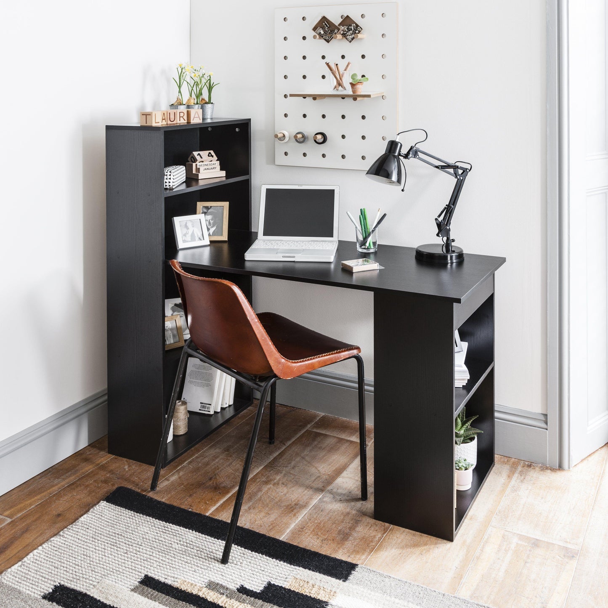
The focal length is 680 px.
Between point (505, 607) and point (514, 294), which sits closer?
point (505, 607)

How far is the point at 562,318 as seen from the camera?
2.32 m

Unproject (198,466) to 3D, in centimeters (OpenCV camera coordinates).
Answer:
(-38, 58, 244)

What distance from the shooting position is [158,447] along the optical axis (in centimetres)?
242

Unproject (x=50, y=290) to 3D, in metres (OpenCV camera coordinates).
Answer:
(-0.87, -0.05, 2.36)

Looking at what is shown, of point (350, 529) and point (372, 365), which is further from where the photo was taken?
point (372, 365)

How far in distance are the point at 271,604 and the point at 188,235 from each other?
4.21 feet

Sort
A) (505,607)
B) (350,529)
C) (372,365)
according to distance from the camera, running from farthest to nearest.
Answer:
(372,365) → (350,529) → (505,607)

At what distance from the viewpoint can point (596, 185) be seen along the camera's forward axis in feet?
7.68

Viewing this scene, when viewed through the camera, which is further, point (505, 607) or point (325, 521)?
point (325, 521)

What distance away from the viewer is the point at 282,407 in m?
2.96

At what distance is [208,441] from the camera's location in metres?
2.64

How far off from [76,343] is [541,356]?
1672mm

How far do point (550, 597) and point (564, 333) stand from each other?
900 mm

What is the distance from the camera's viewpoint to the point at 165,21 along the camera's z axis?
2.69 meters

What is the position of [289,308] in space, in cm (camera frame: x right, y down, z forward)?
(-6, 2, 288)

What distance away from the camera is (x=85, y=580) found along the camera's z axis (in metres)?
1.83

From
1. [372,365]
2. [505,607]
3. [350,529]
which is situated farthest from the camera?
[372,365]

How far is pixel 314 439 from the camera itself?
8.73 feet

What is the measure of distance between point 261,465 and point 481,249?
1.10m

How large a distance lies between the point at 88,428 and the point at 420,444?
4.26ft

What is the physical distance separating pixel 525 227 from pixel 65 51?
1661mm

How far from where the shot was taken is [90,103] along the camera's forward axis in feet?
7.88
